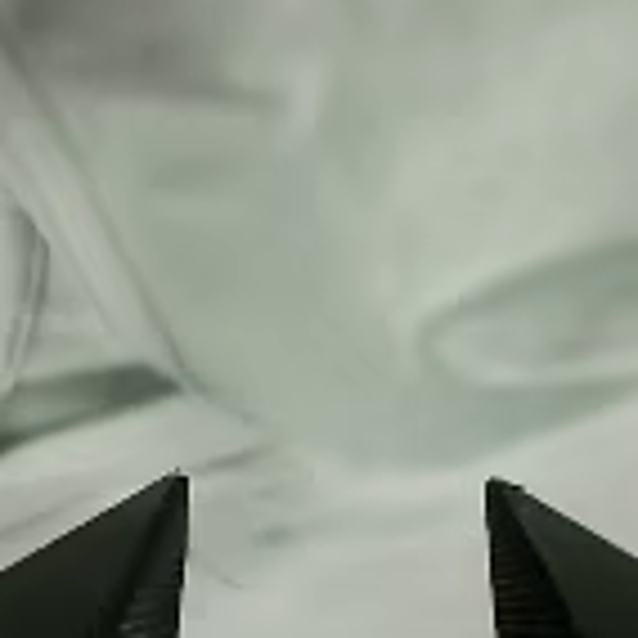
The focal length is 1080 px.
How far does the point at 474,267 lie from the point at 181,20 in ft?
0.236

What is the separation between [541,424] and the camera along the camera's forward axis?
233mm

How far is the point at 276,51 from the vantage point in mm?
156

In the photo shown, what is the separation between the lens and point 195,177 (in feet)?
0.555

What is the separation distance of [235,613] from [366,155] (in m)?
0.134

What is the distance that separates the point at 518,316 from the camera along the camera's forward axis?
0.678 ft

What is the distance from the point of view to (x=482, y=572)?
269mm

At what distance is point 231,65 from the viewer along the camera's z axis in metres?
0.157

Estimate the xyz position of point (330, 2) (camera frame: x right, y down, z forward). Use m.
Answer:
(0.002, -0.044, 0.152)

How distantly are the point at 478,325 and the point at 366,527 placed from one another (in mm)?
65

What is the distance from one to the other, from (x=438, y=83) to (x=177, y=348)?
67 millimetres

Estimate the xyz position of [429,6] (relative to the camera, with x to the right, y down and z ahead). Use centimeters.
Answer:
(1.6, -4.5, 15.5)

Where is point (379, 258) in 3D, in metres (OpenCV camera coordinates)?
(0.011, -0.011, 0.189)

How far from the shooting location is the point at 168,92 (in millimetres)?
158

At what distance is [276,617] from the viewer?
0.266 m

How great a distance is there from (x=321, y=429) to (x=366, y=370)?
0.060ft

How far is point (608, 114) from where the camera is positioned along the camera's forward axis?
0.175m

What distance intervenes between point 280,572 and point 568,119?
0.428ft
